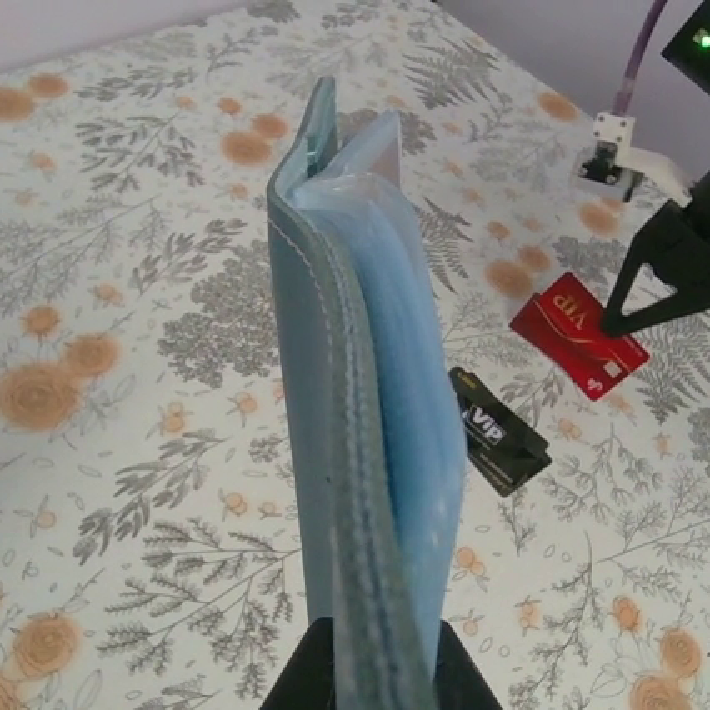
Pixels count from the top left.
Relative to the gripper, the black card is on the right.
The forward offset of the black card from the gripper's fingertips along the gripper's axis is 36 cm.
